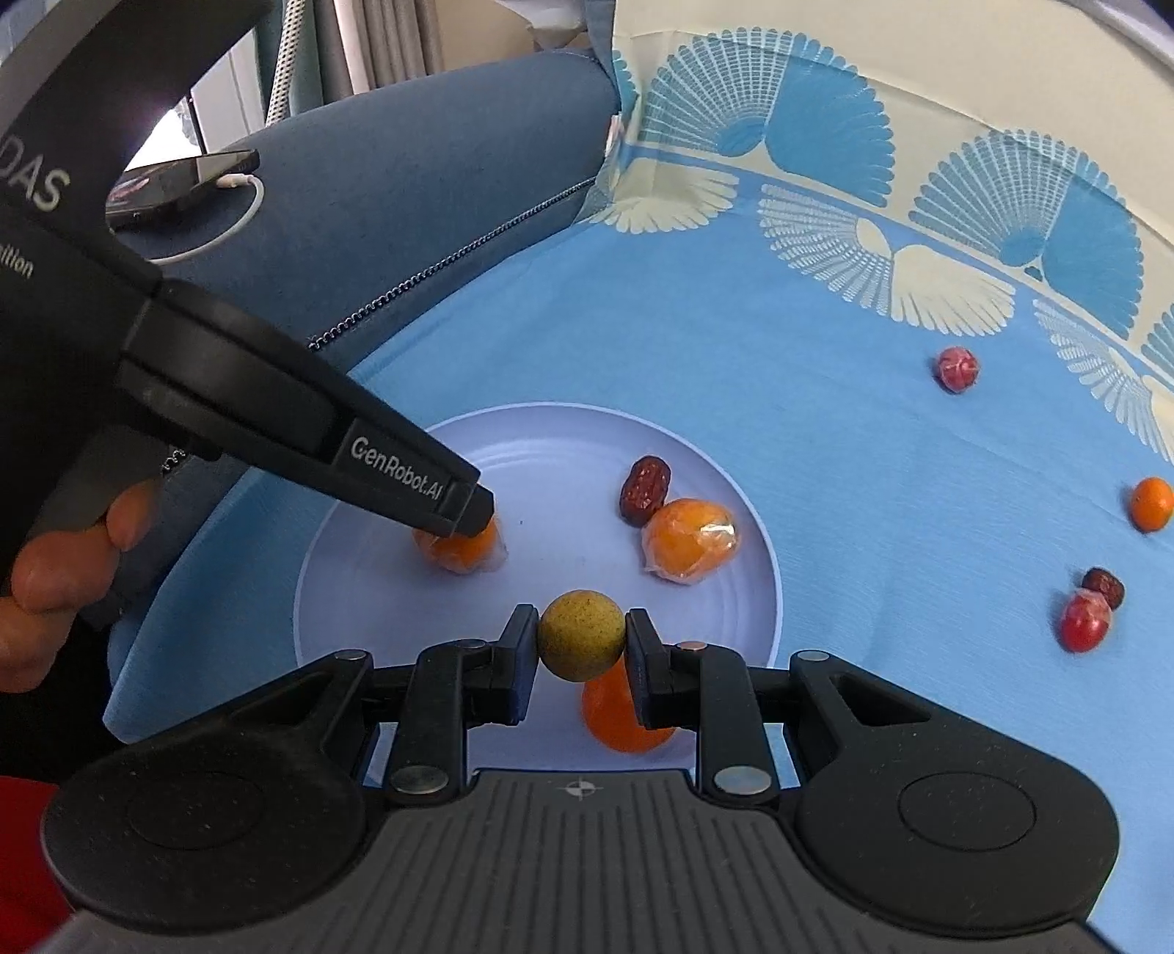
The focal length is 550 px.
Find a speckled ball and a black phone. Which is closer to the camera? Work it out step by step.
Speckled ball: at (582, 635), depth ≈ 12.5 cm
Black phone: at (184, 184), depth ≈ 19.6 cm
Comparison: 12.5 < 19.6
Closer: speckled ball
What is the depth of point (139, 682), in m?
0.18
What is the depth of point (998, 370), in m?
0.32
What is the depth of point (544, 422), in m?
0.27
